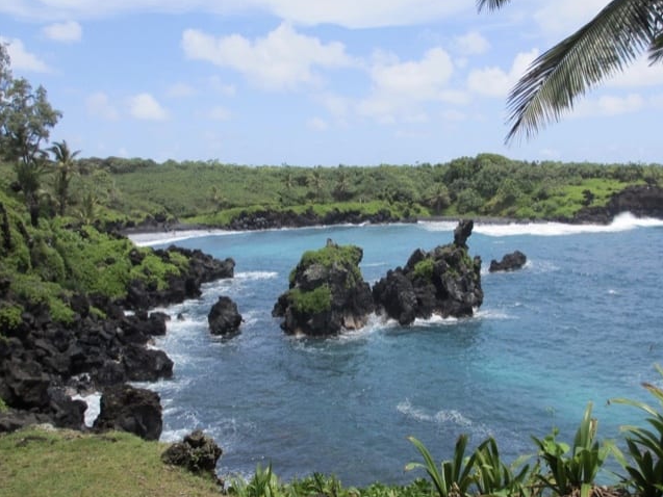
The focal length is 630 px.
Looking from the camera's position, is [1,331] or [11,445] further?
[1,331]

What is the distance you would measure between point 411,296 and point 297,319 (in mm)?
8517

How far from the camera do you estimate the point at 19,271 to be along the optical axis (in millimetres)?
40011

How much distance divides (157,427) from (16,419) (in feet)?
16.8

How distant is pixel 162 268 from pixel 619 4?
49.7m

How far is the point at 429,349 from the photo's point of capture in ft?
125

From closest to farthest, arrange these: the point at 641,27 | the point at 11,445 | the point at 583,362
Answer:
the point at 641,27
the point at 11,445
the point at 583,362

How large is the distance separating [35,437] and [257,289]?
40.9 metres

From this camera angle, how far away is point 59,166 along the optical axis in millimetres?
67040

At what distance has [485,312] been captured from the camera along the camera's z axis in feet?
155

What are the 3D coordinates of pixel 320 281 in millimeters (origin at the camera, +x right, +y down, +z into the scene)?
(-758, 2201, 42401)

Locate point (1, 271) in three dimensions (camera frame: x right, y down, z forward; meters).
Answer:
(-18.03, 1.28, 34.94)

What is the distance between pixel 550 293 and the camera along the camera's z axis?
53.2 m

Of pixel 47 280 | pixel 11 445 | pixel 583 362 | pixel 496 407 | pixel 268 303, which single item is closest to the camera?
pixel 11 445

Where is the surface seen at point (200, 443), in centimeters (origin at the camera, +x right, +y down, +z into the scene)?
(-319, 476, 1547)

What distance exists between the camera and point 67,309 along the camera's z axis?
1461 inches

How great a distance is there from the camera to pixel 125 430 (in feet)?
72.1

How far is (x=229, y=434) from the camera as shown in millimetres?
26424

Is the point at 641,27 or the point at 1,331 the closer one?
the point at 641,27

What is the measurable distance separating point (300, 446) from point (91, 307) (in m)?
21.0

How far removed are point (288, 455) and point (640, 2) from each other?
20.0 metres

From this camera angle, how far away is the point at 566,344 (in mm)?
38926
